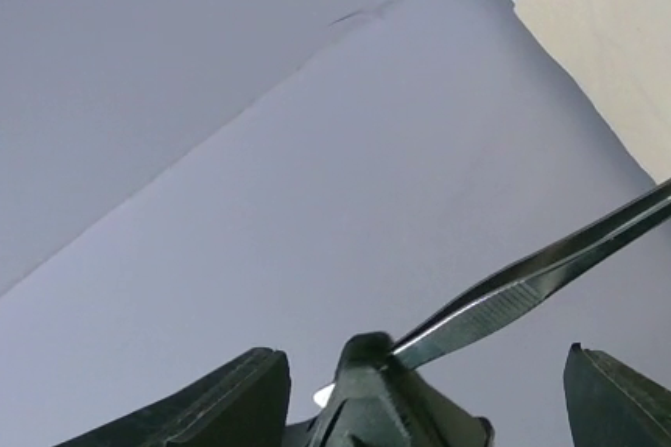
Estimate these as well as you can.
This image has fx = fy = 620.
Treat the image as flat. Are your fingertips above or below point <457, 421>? The fingertips appear above point <457, 421> in the image.
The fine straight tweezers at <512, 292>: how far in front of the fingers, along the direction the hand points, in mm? About 6 millimeters.
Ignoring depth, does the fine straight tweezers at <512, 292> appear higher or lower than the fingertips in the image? In the image, the fine straight tweezers at <512, 292> appears higher than the fingertips.
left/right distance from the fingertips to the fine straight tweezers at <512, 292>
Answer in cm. 2.2 centimeters to the right, roughly.
